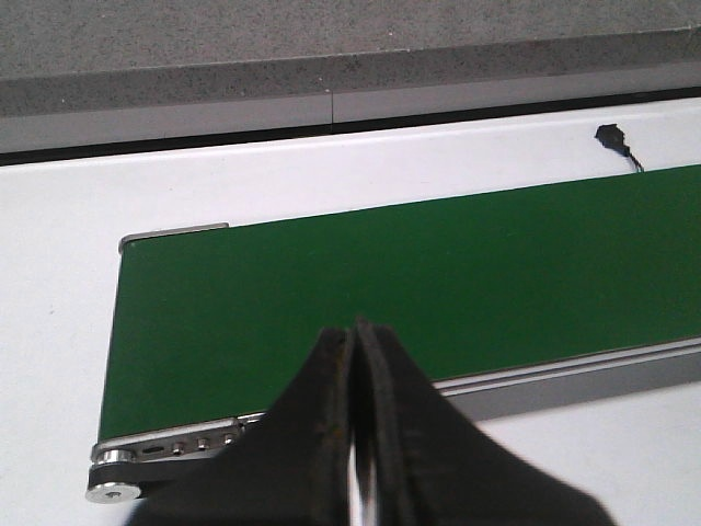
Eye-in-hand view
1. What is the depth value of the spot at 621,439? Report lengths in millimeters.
368 mm
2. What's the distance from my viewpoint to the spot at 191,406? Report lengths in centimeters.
31.2 cm
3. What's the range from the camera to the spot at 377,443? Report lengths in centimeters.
7.7 cm
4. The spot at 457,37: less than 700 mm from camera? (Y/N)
Y
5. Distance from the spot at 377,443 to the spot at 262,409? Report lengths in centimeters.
24.8 cm
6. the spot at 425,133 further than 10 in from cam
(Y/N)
Y
